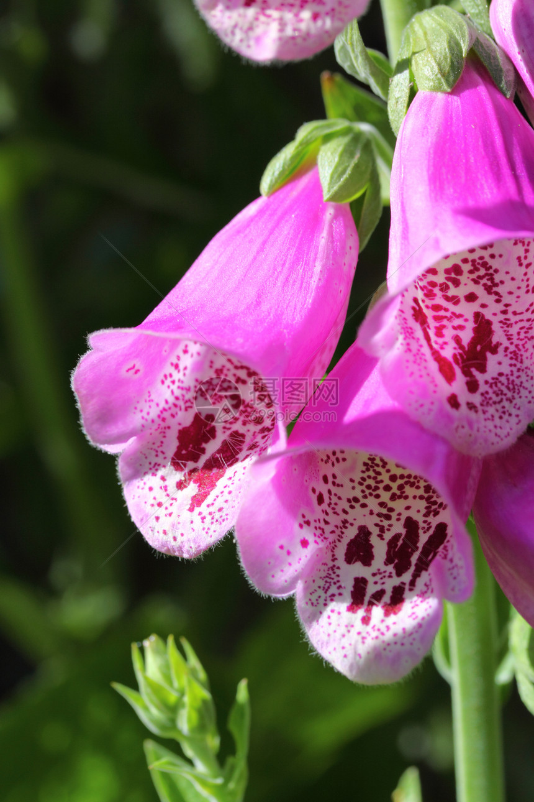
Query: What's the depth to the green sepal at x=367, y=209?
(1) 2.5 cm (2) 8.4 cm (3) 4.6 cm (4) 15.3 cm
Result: 4
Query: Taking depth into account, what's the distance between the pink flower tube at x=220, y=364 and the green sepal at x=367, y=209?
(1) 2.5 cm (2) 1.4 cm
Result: 1
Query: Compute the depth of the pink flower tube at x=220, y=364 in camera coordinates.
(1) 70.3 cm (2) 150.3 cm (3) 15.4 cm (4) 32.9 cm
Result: 3
